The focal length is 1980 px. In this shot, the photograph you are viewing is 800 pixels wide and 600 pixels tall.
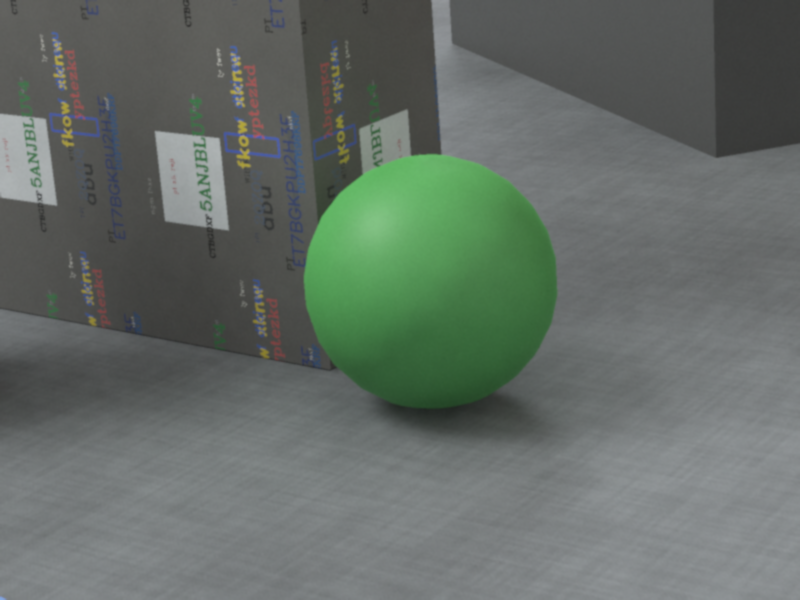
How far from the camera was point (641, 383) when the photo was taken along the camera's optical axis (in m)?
0.53

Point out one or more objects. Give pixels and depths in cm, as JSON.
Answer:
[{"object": "ball", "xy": [431, 281], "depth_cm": 48.7}]

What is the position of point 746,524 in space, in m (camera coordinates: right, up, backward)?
(0.079, -0.051, -0.448)

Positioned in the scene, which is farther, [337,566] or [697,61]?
[697,61]

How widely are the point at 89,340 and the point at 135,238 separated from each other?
1.42 inches

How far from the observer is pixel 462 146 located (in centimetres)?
78.3

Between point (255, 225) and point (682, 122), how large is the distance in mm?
258

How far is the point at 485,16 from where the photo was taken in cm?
92.6

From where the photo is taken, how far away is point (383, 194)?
0.50m

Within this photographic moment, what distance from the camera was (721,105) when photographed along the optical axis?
0.73m

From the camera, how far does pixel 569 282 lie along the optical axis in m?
0.62

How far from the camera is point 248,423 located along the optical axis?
525mm

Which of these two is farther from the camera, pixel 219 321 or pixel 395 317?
pixel 219 321

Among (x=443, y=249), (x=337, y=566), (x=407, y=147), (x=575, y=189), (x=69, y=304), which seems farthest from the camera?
(x=575, y=189)

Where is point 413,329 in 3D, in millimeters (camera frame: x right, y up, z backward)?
(3, -7, -490)

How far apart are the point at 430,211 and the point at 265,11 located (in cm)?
8.0

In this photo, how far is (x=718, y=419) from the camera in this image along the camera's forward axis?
50.6 cm

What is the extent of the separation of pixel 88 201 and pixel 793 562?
257mm
